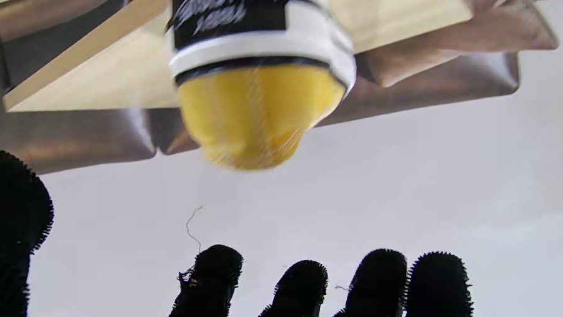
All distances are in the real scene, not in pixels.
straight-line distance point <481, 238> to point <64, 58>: 41.0 centimetres.
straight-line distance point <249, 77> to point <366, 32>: 15.1 centimetres.
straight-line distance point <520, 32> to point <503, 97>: 6.1 centimetres.
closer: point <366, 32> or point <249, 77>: Point <249, 77>.
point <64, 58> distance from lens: 19.3 centimetres.
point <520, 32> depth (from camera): 37.8 centimetres.
